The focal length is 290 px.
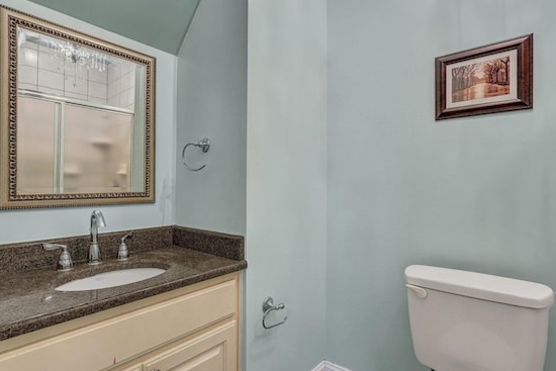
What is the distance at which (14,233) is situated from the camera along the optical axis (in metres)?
1.15

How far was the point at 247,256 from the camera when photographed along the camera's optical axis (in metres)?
1.30

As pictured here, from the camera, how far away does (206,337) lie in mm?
1138

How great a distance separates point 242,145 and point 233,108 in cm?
19

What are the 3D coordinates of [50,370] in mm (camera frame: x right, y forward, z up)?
(-601, 766, -488)

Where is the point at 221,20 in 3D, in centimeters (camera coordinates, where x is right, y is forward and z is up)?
(-27, 144, 80)

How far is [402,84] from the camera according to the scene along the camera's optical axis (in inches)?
60.0

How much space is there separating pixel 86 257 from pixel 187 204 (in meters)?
0.51

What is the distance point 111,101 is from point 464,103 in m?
1.66

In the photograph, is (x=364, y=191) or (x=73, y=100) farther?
(x=364, y=191)

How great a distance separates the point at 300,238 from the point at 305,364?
0.73 metres

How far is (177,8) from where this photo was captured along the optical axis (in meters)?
1.50

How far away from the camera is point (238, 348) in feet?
4.18

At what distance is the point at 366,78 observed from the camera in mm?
1650

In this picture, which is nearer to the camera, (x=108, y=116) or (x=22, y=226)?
(x=22, y=226)

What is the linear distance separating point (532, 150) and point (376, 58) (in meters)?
0.85

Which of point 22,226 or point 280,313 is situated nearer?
point 22,226

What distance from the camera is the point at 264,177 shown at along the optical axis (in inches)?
54.7

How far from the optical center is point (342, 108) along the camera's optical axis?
5.71ft

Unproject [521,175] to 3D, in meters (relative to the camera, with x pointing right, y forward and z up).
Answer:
(1.02, 1.23, 0.04)

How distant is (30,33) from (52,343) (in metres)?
1.17
